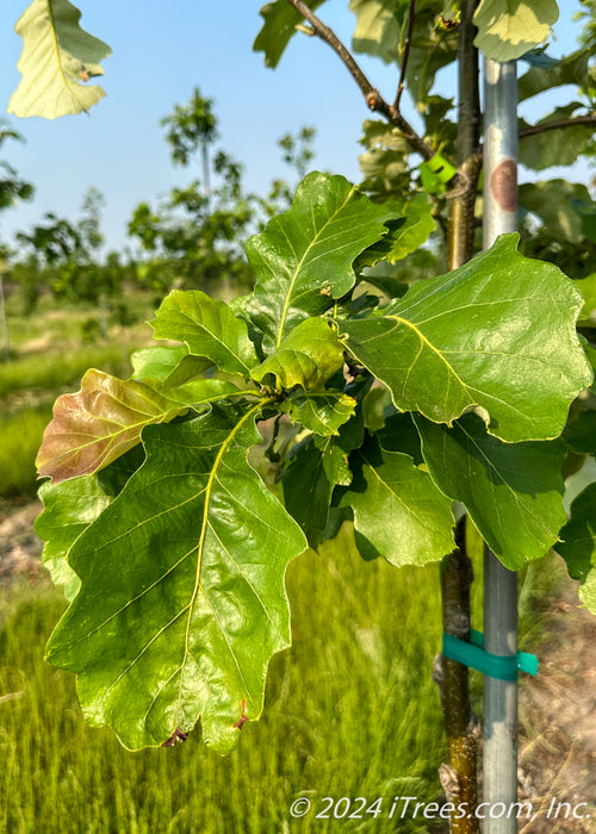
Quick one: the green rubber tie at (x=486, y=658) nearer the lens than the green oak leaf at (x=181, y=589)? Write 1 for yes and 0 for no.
0
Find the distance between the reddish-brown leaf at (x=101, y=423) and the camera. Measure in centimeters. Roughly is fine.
about 43 centimeters
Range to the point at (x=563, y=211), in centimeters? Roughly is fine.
about 63 centimeters
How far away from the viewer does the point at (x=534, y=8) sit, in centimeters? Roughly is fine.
about 50 centimeters
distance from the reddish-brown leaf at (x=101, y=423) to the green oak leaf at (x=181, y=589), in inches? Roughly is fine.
about 4 inches
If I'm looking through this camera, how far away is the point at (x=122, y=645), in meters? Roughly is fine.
about 0.38 meters
